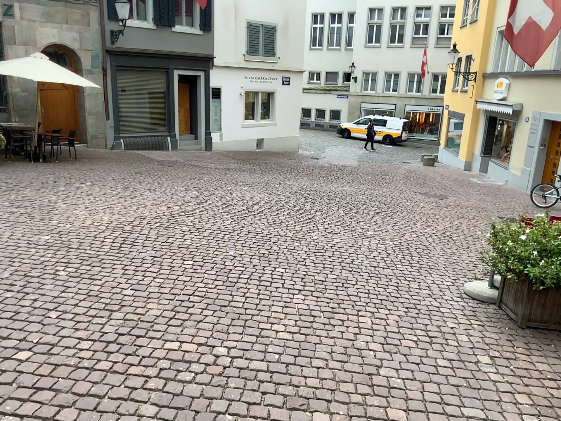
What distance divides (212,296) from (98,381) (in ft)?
4.68

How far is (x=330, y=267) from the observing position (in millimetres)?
4902

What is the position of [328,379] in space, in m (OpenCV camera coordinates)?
(0.31, 0.99, 2.73)

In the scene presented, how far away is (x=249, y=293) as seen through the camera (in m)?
3.97

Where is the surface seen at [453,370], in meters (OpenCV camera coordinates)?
(1.13, 1.02, 2.97)

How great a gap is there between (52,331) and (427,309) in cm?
291

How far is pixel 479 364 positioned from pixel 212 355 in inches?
69.2

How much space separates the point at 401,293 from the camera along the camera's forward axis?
432 cm

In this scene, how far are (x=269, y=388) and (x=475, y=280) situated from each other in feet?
10.1

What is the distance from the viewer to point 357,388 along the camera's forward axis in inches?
105

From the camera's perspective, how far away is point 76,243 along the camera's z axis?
4938mm

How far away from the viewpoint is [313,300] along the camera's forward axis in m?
3.96

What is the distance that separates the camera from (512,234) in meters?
3.97

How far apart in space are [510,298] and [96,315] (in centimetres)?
339

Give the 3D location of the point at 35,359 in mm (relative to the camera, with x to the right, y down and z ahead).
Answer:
(-1372, 848, 2664)

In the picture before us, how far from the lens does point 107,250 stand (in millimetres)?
4789

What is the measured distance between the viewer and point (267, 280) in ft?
14.2
